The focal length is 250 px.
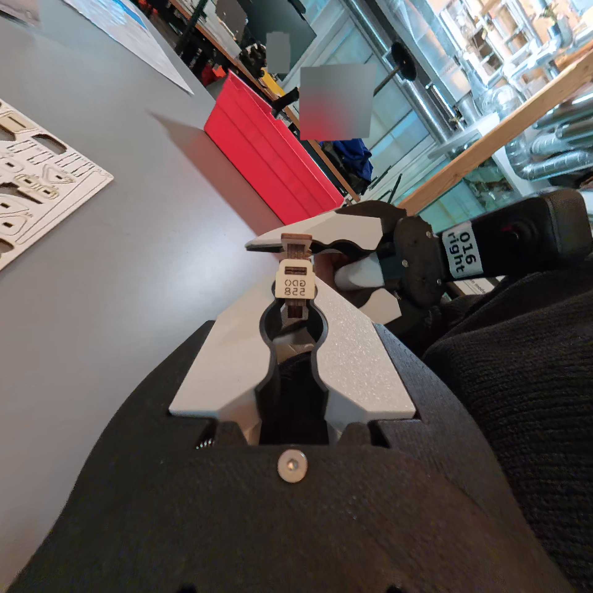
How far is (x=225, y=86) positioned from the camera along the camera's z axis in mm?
414

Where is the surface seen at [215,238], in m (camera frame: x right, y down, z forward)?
(-0.092, -0.066, 0.282)

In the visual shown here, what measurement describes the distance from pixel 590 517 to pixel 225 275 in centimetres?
27.3

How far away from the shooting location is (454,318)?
0.299 meters

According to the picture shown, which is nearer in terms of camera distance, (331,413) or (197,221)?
(331,413)

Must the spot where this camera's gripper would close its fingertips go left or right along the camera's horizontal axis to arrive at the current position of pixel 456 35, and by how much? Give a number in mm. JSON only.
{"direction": "right", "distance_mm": 2083}

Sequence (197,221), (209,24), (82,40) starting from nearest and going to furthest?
(197,221) < (82,40) < (209,24)

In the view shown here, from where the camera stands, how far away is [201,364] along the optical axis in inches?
3.02

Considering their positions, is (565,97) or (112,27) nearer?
(112,27)

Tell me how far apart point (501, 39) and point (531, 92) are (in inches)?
33.39

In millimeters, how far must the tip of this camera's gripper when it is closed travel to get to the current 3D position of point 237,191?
323

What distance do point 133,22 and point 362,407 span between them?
2.746 ft

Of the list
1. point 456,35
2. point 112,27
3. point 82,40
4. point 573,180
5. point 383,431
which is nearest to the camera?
point 383,431

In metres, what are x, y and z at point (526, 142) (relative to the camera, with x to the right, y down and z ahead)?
(2.750, -1.842, 2.971)

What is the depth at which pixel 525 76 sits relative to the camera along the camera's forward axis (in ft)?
9.522

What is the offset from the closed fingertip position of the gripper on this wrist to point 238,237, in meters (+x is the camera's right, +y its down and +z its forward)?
(-0.076, -0.063, 0.172)

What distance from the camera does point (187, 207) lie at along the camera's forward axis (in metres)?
0.278

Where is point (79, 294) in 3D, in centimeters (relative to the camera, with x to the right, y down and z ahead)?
(-12.5, -0.1, 14.3)

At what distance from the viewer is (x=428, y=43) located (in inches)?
151.35

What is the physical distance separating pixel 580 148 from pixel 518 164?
674 millimetres

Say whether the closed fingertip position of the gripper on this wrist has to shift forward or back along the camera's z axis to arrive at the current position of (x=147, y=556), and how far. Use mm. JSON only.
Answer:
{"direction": "back", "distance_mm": 113}

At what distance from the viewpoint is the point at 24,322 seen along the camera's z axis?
0.118 meters

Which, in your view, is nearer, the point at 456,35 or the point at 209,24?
the point at 209,24

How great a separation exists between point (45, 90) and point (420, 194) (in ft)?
9.640

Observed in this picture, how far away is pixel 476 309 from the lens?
0.269m

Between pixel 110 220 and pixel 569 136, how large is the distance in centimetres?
359.7

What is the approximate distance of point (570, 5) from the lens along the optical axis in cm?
184.0
